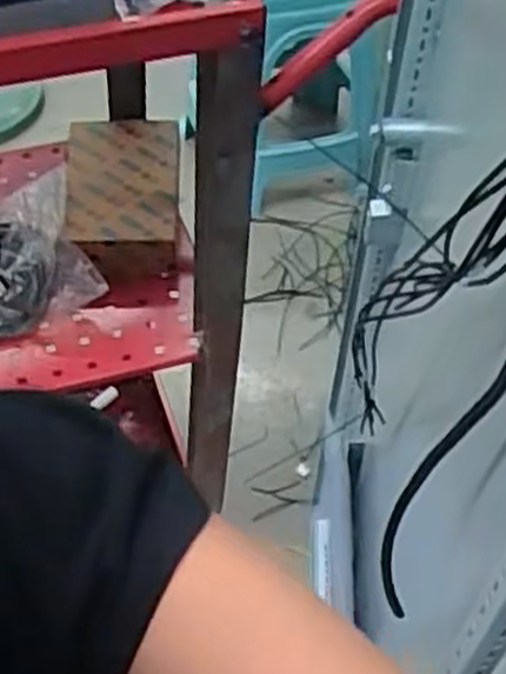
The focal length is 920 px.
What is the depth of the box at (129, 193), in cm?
104.9
